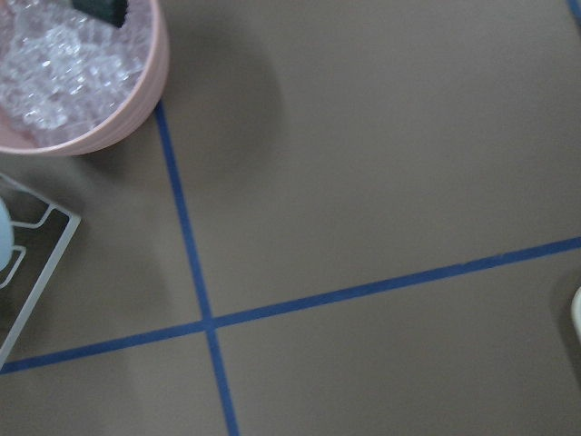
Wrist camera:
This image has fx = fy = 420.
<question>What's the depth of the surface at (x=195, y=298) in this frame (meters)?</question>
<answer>0.394 m</answer>
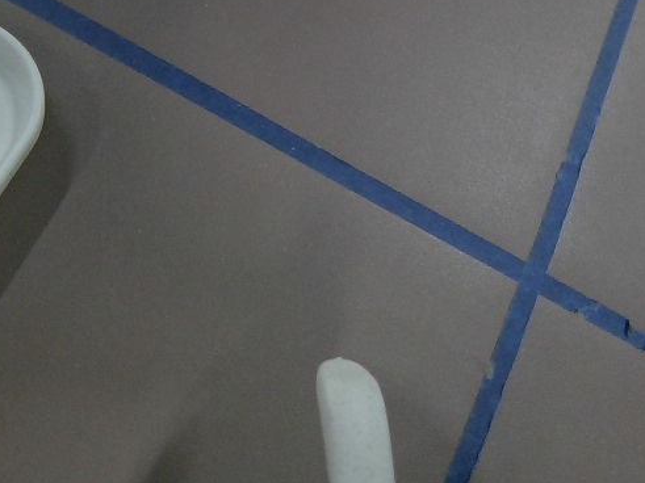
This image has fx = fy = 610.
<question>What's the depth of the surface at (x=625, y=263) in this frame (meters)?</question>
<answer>0.269 m</answer>
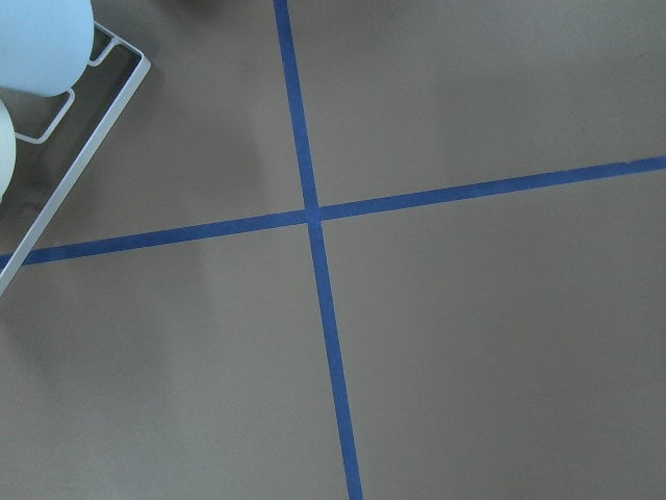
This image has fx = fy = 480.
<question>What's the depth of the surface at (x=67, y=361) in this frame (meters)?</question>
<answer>0.352 m</answer>
